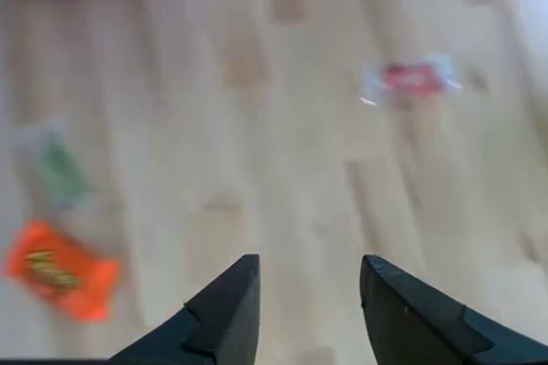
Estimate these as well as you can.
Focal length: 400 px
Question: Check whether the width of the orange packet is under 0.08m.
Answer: yes

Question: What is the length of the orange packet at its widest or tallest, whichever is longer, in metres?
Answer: 0.078

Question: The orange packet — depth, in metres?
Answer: 0.283

